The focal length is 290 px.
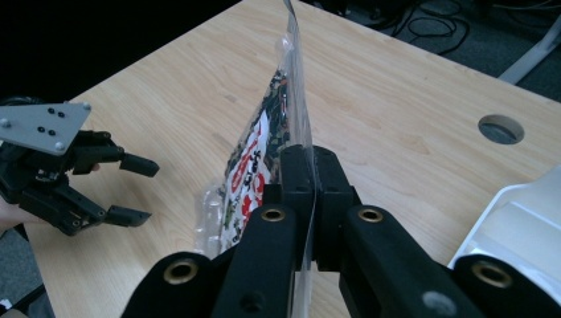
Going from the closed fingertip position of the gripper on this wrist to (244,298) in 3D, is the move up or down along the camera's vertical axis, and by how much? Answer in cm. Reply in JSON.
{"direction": "down", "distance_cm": 1.8}

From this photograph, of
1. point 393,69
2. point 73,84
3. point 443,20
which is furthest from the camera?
point 443,20

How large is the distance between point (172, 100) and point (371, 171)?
0.327m

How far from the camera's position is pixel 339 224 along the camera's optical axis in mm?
81

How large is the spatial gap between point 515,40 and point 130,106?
1.630m

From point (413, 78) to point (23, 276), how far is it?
135.6 centimetres

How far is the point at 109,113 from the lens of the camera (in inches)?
18.41

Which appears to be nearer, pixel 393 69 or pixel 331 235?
pixel 331 235

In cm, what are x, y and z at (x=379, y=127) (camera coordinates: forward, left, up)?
(37.8, -13.0, 4.1)

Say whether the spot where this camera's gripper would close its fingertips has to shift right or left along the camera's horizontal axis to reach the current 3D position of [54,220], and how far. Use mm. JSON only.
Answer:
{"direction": "left", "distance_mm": 205}

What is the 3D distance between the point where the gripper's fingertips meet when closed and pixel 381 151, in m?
0.272

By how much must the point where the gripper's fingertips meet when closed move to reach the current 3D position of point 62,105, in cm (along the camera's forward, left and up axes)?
(12.9, 19.2, 5.2)

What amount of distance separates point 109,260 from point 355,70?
0.418 m

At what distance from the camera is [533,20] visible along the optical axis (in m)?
1.361

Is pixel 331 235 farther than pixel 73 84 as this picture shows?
No

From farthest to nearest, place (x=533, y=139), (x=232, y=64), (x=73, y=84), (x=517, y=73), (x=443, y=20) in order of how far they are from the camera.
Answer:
1. (x=443, y=20)
2. (x=517, y=73)
3. (x=73, y=84)
4. (x=232, y=64)
5. (x=533, y=139)

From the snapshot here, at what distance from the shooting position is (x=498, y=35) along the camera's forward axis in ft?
4.393

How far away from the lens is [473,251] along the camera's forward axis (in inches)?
10.66

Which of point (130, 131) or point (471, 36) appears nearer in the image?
point (130, 131)

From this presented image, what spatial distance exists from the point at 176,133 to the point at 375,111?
0.285 metres

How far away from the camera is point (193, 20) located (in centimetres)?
97.0

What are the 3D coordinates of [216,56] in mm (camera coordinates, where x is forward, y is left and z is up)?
(514, 114, 183)

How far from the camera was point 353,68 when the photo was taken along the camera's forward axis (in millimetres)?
450

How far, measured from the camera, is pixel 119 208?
0.282 m

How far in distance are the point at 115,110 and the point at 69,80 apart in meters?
0.413

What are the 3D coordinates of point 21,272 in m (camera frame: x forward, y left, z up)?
(1.018, 0.918, -0.404)

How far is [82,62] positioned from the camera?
0.753 m
